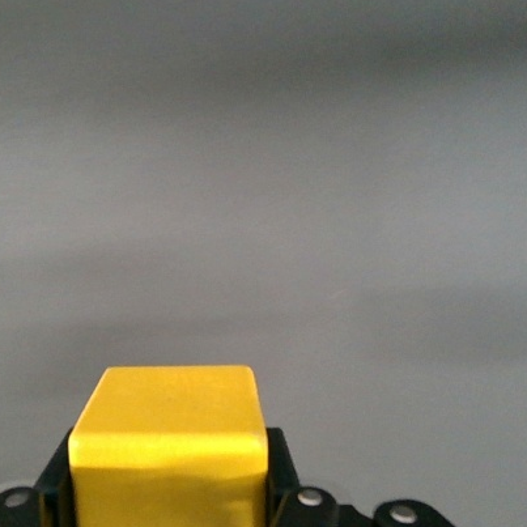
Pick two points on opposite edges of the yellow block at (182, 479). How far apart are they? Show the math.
True span ≈ 4.7 cm
Edge pixels: (73, 479), (264, 479)
Span in pixels = 264 - 73 = 191 px
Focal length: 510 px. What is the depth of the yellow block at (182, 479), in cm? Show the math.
Distance = focal length × true span / span in pixels = 510 × 4.7 / 191 = 12.5 cm
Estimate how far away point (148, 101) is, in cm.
34.3
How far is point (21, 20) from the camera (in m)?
0.340
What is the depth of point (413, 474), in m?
0.389
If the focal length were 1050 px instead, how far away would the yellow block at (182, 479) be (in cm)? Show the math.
Distance = focal length × true span / span in pixels = 1050 × 4.7 / 191 = 25.8 cm
